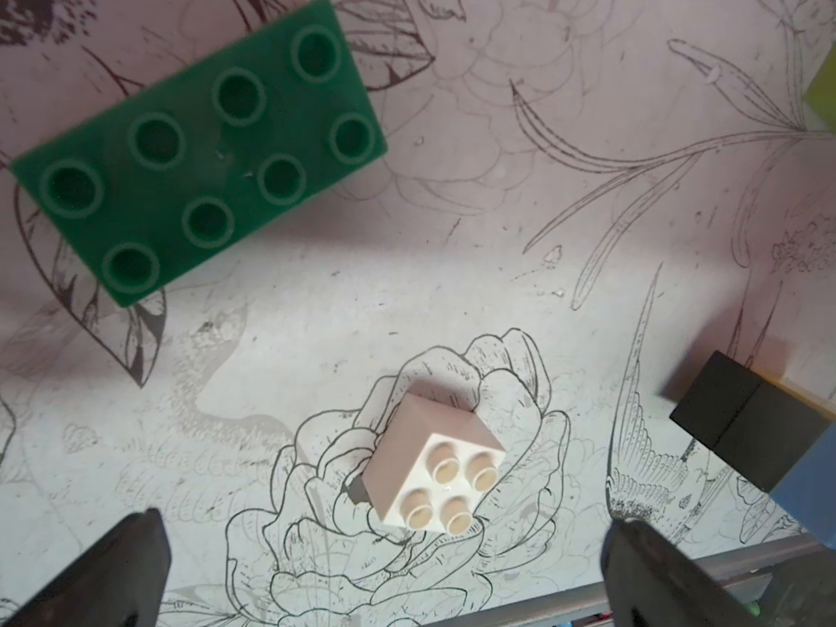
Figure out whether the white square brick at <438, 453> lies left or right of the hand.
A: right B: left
A
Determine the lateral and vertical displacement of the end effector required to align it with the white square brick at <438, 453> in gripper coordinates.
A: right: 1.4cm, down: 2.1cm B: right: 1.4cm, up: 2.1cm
A
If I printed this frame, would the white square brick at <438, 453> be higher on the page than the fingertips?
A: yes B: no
A
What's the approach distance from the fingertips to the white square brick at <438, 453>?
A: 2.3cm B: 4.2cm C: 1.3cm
B
